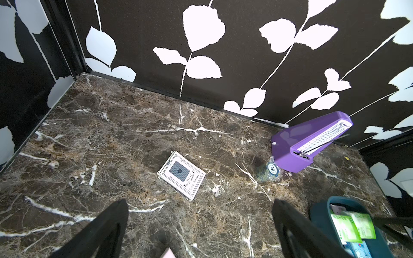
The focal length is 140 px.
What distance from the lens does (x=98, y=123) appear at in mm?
345

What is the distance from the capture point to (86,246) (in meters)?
0.062

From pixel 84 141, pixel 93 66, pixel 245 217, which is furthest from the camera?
pixel 93 66

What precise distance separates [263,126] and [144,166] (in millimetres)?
418

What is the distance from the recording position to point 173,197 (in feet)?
1.034

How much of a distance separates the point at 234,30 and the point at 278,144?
1.119ft

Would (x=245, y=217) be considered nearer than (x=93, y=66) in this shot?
Yes

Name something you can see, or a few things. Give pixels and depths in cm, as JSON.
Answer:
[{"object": "purple metronome", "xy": [310, 143], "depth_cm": 39.2}, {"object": "small jar", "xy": [268, 171], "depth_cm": 37.2}, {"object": "card box", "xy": [181, 175], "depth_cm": 32.5}]

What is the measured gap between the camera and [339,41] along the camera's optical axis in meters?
0.346

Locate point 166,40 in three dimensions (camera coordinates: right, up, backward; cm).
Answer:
(-9.1, 20.0, -36.5)

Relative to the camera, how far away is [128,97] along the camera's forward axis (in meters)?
0.410

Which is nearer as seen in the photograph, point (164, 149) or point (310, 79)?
point (164, 149)

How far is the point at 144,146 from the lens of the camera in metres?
0.352

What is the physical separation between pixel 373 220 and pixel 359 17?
466mm

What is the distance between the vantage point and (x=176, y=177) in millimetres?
319

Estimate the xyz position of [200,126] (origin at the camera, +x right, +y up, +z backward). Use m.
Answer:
(-0.006, -0.004, -0.441)

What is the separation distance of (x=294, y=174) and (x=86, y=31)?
69.6 cm

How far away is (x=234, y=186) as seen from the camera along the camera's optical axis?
0.375m
